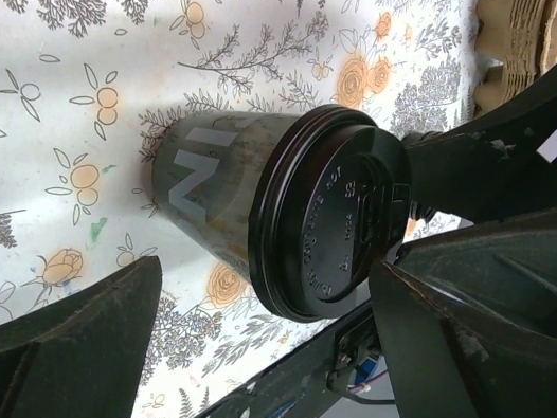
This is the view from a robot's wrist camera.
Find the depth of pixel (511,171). approximately 0.220 m
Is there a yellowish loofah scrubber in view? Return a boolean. false
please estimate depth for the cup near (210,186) approximately 0.168 m
